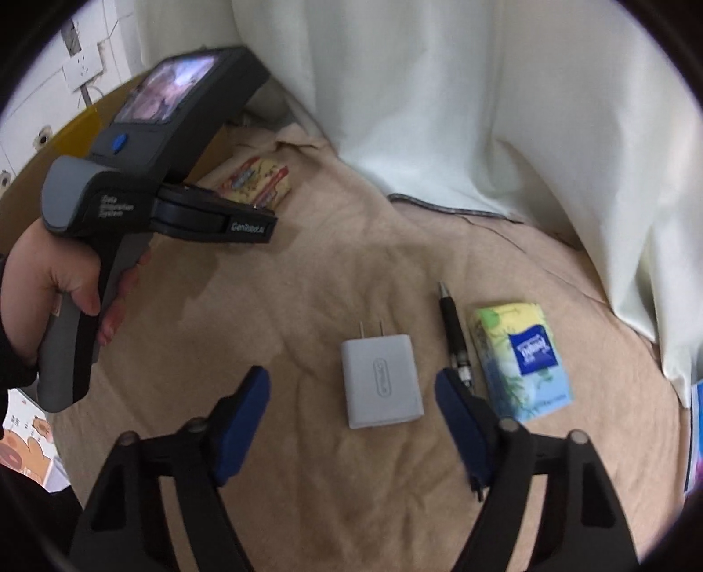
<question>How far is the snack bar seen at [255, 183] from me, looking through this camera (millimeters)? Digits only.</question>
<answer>196</answer>
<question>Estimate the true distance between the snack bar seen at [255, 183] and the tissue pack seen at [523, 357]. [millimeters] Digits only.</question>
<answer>225</answer>
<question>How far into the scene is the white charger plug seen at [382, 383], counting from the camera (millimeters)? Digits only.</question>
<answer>128</answer>
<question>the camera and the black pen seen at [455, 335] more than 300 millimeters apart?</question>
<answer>No.</answer>
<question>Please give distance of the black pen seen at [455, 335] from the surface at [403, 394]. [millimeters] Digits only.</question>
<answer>53</answer>
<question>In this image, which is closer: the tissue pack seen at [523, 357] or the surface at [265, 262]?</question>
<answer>tissue pack seen at [523, 357]</answer>
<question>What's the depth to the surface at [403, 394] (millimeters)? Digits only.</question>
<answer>125</answer>
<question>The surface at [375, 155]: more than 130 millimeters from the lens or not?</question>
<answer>Yes.</answer>
